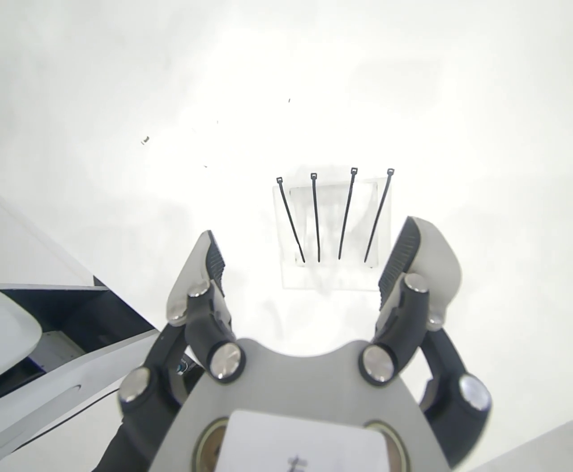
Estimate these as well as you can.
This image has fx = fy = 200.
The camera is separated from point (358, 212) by 197 millimetres.
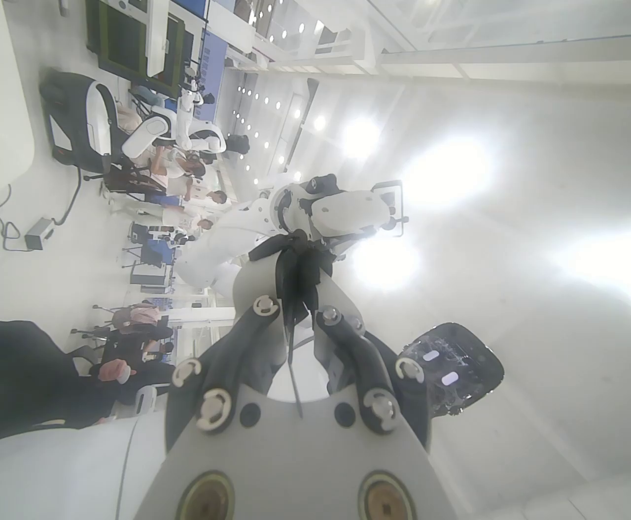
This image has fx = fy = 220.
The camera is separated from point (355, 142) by 5171 millimetres.
